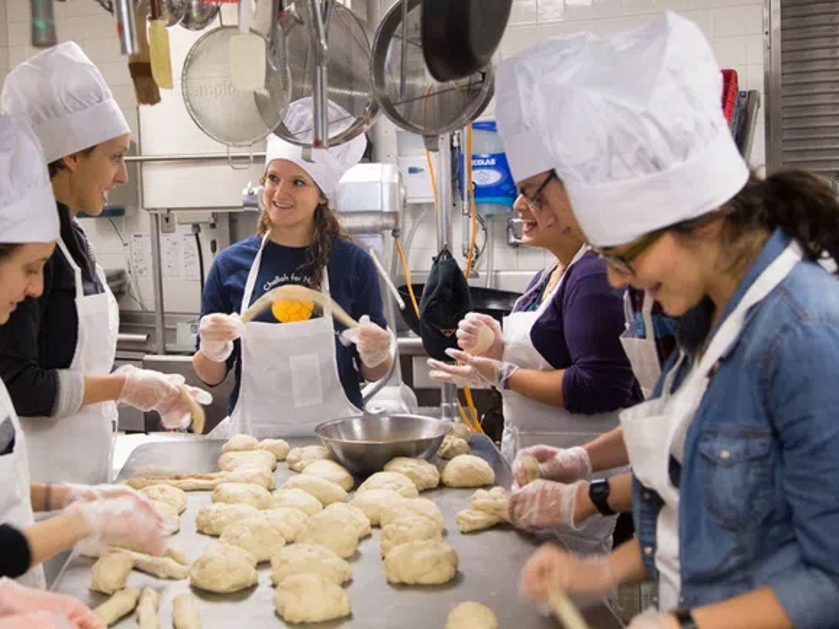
Of the two, the chef hat with pleats at <641, 132> and the clear plastic glove at <122, 523>, the farther is the clear plastic glove.
Comparing the raw bread dough at <422, 563> with pixel <547, 426>, the nearer to the camera is the raw bread dough at <422, 563>.
Measured from the camera, the metal mixing bowl is 2.7 m away.
The photo places the hanging strainer at <418, 81> at a depth of 2.4 m.
Pixel <64, 94> is more remote from the camera than pixel <633, 183> by 0.9 m.
The distance from the raw bread dough at <422, 563> to the metal mixing bowl at <381, 439> is 0.6 m.
